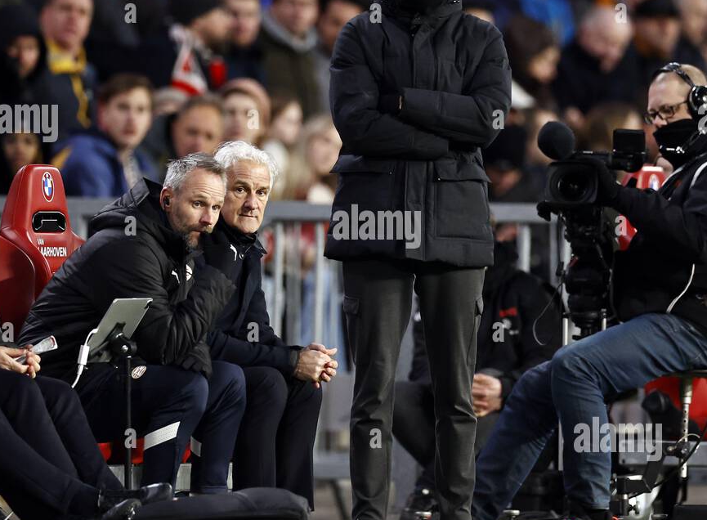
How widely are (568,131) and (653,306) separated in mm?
715

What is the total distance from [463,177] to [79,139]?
372 centimetres

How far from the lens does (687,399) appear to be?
21.5 feet

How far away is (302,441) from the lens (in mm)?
6278

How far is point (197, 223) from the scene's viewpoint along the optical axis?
615 centimetres

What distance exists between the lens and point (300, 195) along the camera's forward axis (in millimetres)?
9748

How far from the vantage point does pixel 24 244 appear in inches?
260

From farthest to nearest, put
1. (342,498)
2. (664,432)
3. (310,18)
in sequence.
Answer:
(310,18)
(342,498)
(664,432)

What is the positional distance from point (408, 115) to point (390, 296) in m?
0.57

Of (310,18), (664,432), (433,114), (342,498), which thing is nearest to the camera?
(433,114)

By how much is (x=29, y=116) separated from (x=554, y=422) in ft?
12.0

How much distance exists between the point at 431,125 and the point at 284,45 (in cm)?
508

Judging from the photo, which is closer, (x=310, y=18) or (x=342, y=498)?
(x=342, y=498)

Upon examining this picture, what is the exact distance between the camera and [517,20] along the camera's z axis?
11.2m

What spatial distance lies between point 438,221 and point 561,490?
189 centimetres

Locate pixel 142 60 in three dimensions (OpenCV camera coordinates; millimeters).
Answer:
(-1136, -1072, 9807)

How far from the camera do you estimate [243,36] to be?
10.4 metres

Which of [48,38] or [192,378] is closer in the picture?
[192,378]

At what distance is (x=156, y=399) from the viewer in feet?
19.2

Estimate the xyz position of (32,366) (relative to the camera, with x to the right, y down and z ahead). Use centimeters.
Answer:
(-96, 32, 544)

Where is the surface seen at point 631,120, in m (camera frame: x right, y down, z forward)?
(1.57, -0.79, 10.27)

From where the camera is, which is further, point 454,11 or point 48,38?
point 48,38

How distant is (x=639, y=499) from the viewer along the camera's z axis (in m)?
6.59
